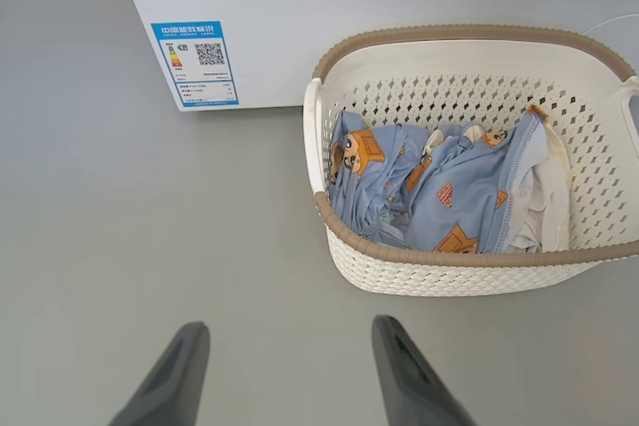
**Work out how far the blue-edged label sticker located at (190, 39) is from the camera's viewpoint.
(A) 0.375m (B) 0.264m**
(A)

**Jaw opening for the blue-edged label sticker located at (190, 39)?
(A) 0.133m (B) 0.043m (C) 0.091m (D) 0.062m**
(D)

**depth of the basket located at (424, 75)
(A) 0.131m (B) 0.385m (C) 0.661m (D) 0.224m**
(B)

